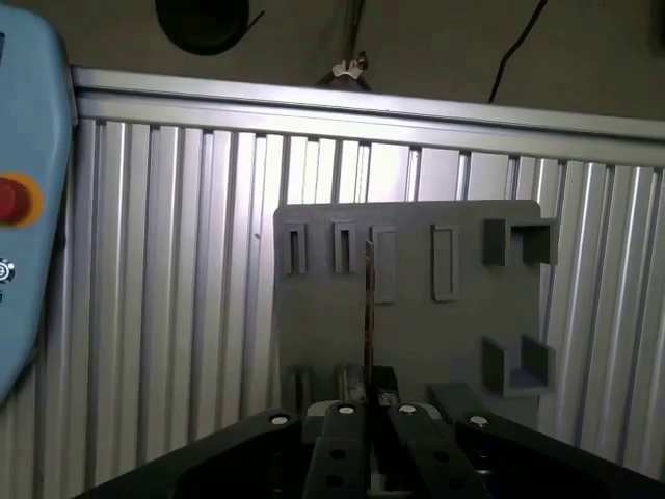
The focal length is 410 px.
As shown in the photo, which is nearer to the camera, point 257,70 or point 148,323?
point 148,323

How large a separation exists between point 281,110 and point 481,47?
3.313 feet

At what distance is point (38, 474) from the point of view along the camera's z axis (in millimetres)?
324

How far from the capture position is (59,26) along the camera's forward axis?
3.461 feet

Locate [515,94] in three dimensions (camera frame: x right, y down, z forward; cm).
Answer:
(50.0, -43.7, 111.4)

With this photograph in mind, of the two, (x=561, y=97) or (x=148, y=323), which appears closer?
(x=148, y=323)

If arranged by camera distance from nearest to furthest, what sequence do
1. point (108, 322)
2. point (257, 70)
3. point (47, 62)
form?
point (47, 62)
point (108, 322)
point (257, 70)

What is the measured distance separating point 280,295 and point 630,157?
29.9cm

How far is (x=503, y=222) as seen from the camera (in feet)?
0.93

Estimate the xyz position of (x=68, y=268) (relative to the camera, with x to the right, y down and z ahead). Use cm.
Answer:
(-20.3, 1.1, 31.1)

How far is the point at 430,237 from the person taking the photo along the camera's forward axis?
0.31 m

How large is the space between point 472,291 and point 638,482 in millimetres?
244

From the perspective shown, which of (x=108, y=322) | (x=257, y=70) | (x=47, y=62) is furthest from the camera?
(x=257, y=70)

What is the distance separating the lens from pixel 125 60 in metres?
1.06

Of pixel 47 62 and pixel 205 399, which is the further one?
pixel 205 399

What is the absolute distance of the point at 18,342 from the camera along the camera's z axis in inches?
11.14

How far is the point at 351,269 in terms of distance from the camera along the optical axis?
307mm

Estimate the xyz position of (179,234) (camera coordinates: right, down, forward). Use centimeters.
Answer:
(-11.8, -1.5, 31.3)

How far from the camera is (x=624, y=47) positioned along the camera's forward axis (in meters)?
1.12

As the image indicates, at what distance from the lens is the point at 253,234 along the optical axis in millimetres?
316

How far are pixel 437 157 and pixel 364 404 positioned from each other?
0.24 meters

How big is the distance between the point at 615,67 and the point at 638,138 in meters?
1.05

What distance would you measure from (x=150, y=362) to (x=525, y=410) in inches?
11.92
